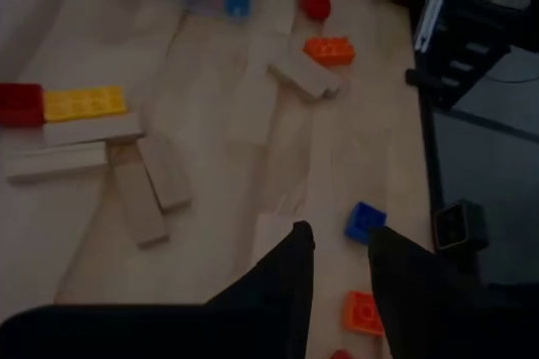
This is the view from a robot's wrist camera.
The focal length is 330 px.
Input: Printing this photo line by line beginning at the top, would the yellow block @ column 91, row 102 start printing later than the small tan wooden block @ column 163, row 161?
Output: No
Input: Working left-to-right across the frame, which of the small blue brick @ column 366, row 217 and the yellow block @ column 91, row 102 gets handled last, the small blue brick @ column 366, row 217 or the yellow block @ column 91, row 102?
Output: The small blue brick
Input: Cropping away the upper part of the picture bit by bit, which of the small tan wooden block @ column 163, row 161 or the yellow block @ column 91, row 102 is the last to remain?
Output: The small tan wooden block
Input: If the robot visits the small blue brick @ column 366, row 217 first and then the small tan wooden block @ column 163, row 161, which way does it travel between them, left or right?
Output: Left
